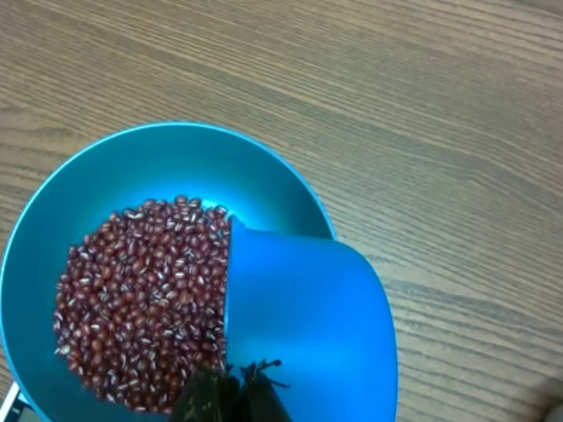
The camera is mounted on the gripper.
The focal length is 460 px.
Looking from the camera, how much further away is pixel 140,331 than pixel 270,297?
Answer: 14.1 cm
